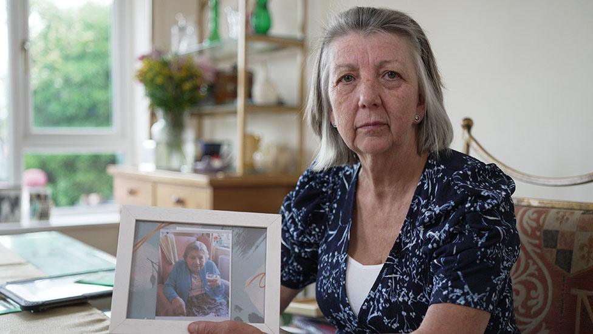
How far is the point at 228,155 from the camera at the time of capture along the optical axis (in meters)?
3.01

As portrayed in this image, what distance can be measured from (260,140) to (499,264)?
1941 millimetres

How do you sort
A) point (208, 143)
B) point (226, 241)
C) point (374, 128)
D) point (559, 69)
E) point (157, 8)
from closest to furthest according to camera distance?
point (226, 241)
point (374, 128)
point (559, 69)
point (208, 143)
point (157, 8)

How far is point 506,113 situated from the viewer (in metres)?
1.89

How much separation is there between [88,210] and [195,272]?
3078 mm

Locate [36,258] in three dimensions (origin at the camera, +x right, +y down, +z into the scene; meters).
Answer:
(-0.71, 0.25, 1.54)

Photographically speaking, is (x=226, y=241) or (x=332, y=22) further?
(x=332, y=22)

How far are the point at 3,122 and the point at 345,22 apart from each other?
2967mm

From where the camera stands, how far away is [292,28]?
287 centimetres

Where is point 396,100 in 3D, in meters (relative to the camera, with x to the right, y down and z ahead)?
(0.20, -0.14, 1.17)

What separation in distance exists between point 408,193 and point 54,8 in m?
3.15

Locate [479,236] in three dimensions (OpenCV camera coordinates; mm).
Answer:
(321, 122, 1001)

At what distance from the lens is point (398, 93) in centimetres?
117

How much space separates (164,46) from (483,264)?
299 centimetres

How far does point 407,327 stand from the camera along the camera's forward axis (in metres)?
1.12

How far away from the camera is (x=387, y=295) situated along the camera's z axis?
44.9 inches

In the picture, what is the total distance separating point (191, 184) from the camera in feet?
8.49

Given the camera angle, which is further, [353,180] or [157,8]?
[157,8]

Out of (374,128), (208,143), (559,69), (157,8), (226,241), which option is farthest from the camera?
(157,8)

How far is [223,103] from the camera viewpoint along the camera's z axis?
3027 millimetres

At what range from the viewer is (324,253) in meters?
1.32

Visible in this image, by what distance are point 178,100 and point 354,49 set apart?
1958 millimetres
